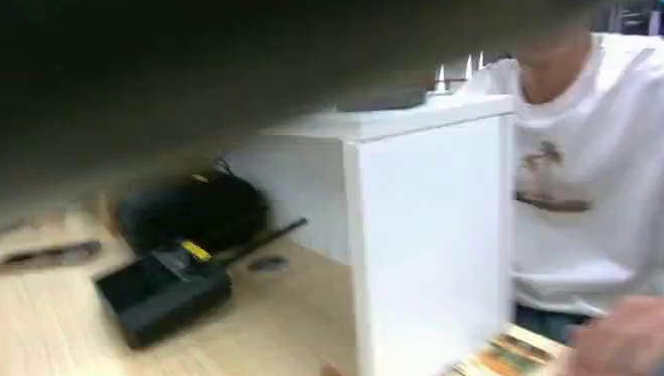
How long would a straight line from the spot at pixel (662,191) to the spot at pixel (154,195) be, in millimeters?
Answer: 719 mm
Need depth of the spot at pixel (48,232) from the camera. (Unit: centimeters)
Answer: 88.8 cm
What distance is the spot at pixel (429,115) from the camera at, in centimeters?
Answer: 34.1 cm
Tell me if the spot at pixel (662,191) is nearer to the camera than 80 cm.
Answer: Yes
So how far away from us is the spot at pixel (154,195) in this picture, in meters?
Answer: 0.695 m
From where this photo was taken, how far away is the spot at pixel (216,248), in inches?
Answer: 26.5 in
